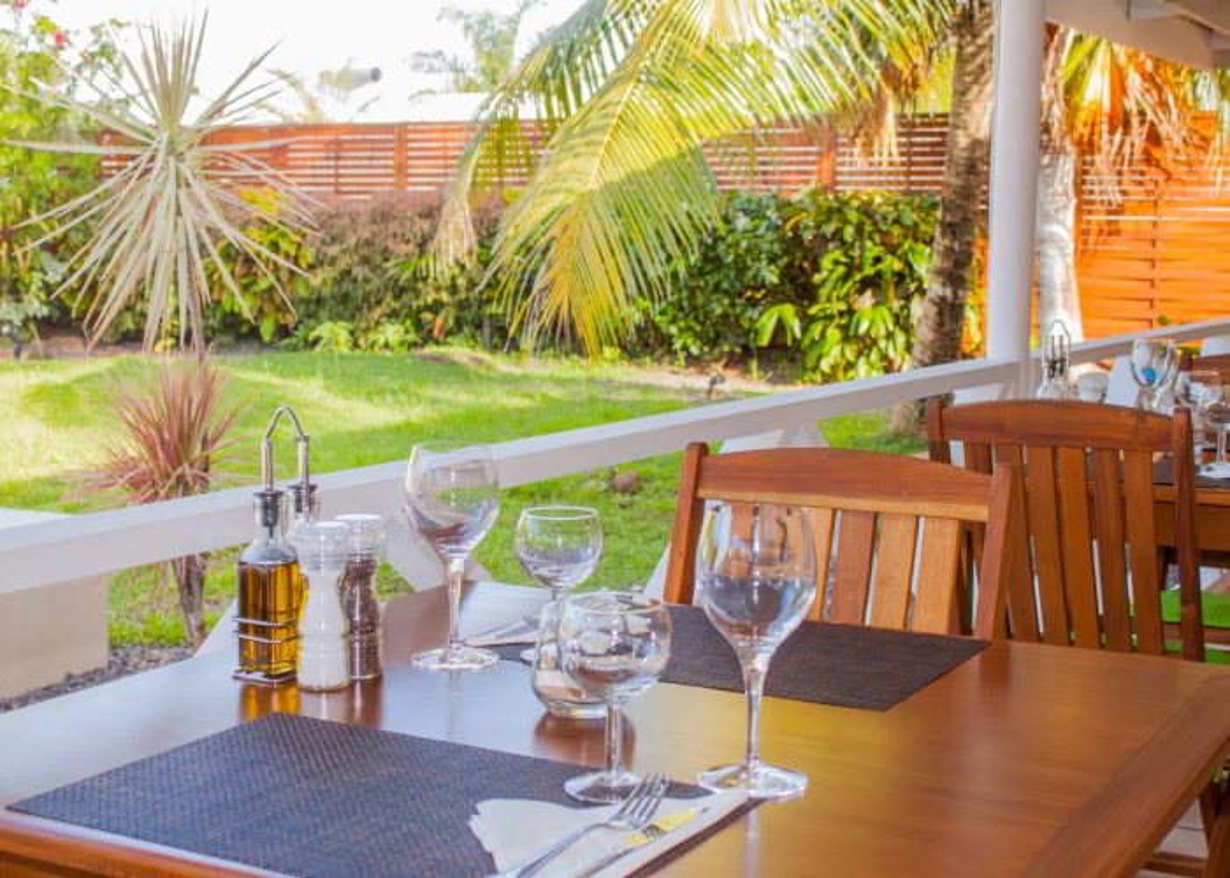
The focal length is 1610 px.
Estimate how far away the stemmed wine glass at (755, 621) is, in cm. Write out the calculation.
Endpoints: (753, 501), (753, 798)
Actual span ≈ 22.9 cm
Span in pixels = 798 − 501 = 297 px
Depth = focal length × actual span ÷ span in pixels = 1610 × 22.9 ÷ 297 = 124.1 cm
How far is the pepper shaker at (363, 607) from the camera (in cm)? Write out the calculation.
Endpoints: (360, 514), (371, 680)
Actual span ≈ 14.9 cm
Span in pixels = √((371 − 360)² + (680 − 514)²) = 166 px
Depth = focal length × actual span ÷ span in pixels = 1610 × 14.9 ÷ 166 = 144.5 cm
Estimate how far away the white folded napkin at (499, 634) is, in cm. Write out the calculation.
Endpoints: (467, 643), (538, 623)
Actual span ≈ 7.3 cm
Span in pixels = √((538 − 467)² + (643 − 623)²) = 74 px
Depth = focal length × actual span ÷ span in pixels = 1610 × 7.3 ÷ 74 = 158.8 cm
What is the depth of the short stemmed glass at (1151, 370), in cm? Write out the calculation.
Endpoints: (1153, 338), (1153, 410)
Actual span ≈ 14.1 cm
Span in pixels = 410 − 338 = 72 px
Depth = focal length × actual span ÷ span in pixels = 1610 × 14.1 ÷ 72 = 315.3 cm
